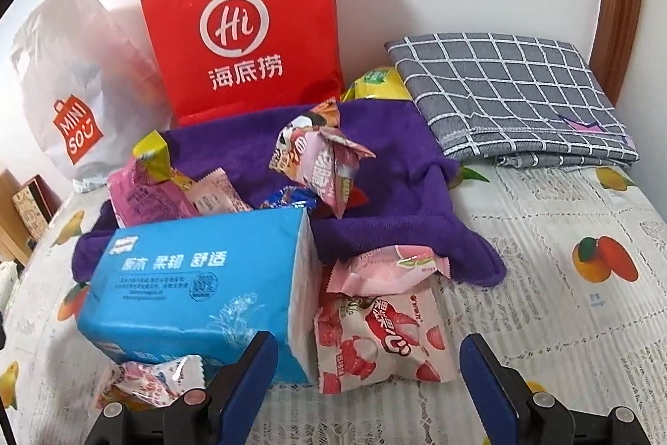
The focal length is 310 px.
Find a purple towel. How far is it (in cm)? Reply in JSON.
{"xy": [387, 221], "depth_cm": 19.0}
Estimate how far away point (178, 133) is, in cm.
32.5
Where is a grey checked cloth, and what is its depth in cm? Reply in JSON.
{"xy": [511, 100], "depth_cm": 31.6}
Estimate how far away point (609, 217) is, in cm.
24.0
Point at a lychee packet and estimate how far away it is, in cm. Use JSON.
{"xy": [368, 339], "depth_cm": 15.2}
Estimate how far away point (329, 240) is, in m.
0.20
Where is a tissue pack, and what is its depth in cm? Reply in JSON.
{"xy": [195, 286], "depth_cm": 13.4}
